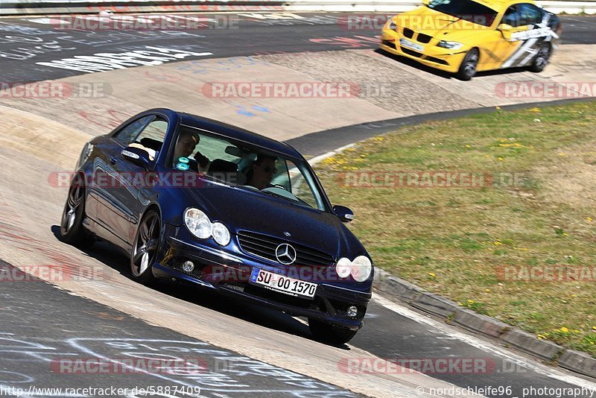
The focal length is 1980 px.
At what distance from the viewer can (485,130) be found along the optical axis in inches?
1524

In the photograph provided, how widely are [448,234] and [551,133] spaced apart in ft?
44.0

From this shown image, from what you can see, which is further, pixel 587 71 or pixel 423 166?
pixel 587 71

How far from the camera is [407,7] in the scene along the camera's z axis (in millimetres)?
68250

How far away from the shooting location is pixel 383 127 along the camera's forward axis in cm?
3962

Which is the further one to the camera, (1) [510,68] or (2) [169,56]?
(1) [510,68]

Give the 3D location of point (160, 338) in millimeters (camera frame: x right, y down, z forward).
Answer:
(-891, 905, 12805)

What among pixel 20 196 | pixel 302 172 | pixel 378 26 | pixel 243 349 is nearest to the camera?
pixel 243 349

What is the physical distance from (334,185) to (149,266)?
1382 centimetres

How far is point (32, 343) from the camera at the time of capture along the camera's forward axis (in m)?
11.5

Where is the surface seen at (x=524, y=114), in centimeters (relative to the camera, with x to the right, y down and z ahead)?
(489, -182, 4256)

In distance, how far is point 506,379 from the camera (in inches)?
656

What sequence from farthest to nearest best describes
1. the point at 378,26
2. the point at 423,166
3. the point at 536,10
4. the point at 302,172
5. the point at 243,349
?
the point at 378,26 → the point at 536,10 → the point at 423,166 → the point at 302,172 → the point at 243,349

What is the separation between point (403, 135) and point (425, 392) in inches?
944

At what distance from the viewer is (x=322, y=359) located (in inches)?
566

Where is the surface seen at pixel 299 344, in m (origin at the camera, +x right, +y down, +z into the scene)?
(0.01, 1.14, 15.45)

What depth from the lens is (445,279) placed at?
72.5 ft

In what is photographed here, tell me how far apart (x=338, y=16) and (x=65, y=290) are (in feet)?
163

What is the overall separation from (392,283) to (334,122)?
17.5m

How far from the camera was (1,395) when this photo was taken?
9.78 meters

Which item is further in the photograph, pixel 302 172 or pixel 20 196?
pixel 20 196

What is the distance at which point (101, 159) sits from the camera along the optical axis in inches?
759

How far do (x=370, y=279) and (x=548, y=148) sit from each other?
19.3 metres
